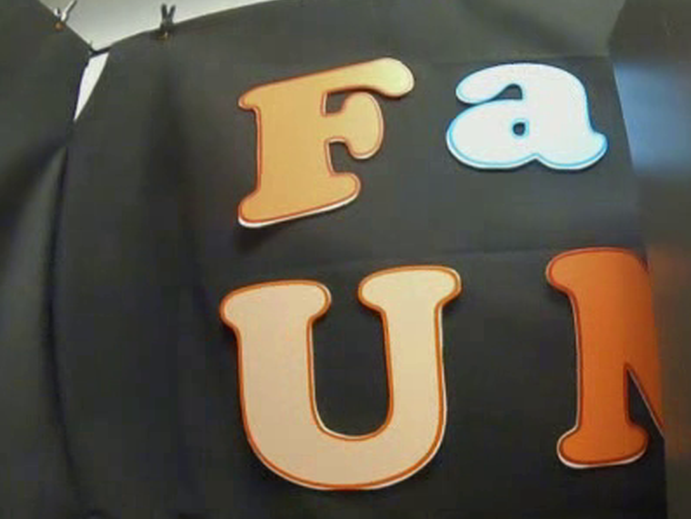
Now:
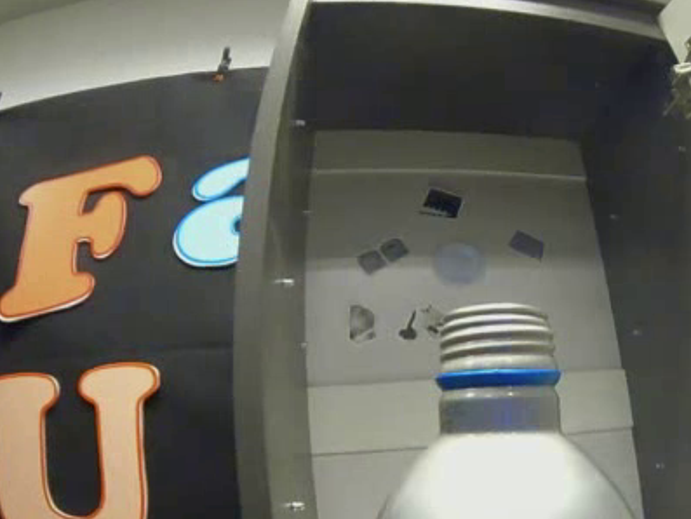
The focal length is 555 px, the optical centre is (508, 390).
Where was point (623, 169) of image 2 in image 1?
out of view
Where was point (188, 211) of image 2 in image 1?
[456, 113]
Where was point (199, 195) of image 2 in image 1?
[464, 98]
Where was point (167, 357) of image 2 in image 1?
[464, 261]
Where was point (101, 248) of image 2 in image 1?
[361, 148]
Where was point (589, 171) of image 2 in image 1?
out of view
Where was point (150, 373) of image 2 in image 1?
[449, 277]
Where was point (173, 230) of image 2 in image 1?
[443, 132]
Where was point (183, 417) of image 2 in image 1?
[485, 324]
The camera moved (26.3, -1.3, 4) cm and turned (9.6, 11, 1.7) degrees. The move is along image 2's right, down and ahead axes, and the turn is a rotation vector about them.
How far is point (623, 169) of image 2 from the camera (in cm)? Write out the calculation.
Same point in image 1: out of view, so can't triangulate
Depth by eye ≈ 58.0 cm
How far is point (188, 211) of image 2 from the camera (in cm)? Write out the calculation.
Same point in image 1: (456, 113)
Lens distortion: too large to triangulate
Depth by eye ≈ 71.1 cm
